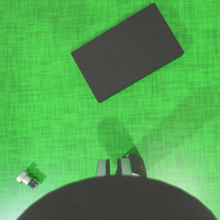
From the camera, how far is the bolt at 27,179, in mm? around 391 mm
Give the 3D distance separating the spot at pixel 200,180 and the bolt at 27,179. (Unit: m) around 0.339 m
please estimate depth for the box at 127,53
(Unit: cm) around 36.5 cm
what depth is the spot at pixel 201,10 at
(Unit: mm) around 373 mm
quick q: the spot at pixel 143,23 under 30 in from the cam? yes
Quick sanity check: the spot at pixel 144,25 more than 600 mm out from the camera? no
